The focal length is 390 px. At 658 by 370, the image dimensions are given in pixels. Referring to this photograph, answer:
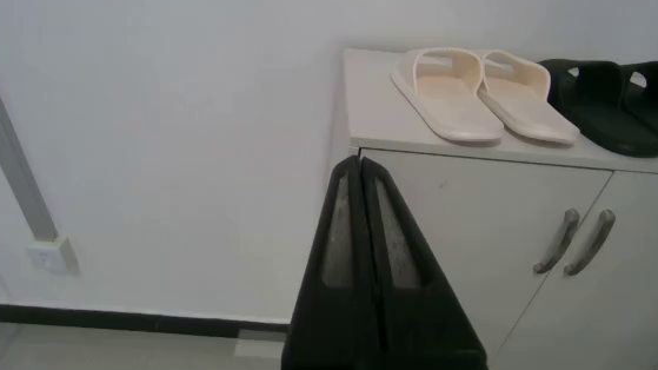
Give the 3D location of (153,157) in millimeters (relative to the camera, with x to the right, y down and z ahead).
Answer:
(-328, -52, 710)

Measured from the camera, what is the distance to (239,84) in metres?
0.640

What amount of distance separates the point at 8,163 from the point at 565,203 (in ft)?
2.949

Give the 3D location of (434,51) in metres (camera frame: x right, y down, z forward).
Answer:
(0.123, -0.156, 0.445)

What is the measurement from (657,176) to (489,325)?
0.291 meters

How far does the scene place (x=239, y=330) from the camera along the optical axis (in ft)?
3.226

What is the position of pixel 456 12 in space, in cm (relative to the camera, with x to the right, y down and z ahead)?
(20.1, -27.4, 60.3)

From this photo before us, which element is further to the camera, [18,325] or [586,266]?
[18,325]

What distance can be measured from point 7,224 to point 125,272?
0.824ft

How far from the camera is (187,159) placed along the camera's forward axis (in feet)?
2.345

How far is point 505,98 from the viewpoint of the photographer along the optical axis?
1.468 ft

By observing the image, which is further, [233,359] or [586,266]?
[233,359]

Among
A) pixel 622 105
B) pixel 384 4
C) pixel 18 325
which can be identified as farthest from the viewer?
pixel 18 325

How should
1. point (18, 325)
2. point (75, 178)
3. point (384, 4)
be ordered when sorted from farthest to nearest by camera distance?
1. point (18, 325)
2. point (75, 178)
3. point (384, 4)

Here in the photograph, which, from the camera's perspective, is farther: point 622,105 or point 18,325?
point 18,325

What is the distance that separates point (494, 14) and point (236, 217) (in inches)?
23.54

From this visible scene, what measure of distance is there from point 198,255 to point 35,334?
0.507m

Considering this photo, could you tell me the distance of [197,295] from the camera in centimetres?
92.3

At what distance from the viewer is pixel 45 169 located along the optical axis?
719 mm

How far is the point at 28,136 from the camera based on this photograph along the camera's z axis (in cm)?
68.2

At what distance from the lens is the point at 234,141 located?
696 mm

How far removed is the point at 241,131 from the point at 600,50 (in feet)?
2.093

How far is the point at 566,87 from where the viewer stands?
478 mm
